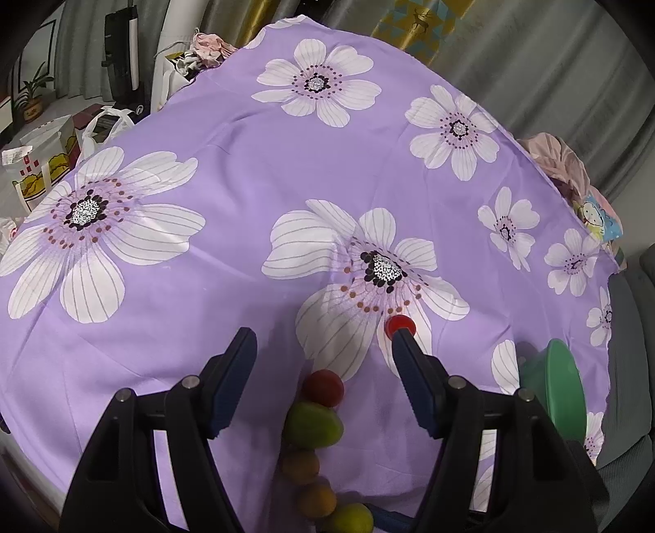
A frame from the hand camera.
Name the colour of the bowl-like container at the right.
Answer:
The bowl-like container is green.
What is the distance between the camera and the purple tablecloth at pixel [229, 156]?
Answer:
262 mm.
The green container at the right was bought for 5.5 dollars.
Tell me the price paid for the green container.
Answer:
The green container cost 5.5 dollars.
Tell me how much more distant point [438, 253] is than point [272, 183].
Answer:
64 mm.
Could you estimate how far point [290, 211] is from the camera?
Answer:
249 mm.
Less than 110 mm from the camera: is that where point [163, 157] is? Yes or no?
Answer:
No.
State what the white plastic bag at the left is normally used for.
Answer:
Carrying things
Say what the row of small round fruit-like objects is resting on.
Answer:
The row of small round fruit-like objects is resting on a cloth with a flower print.
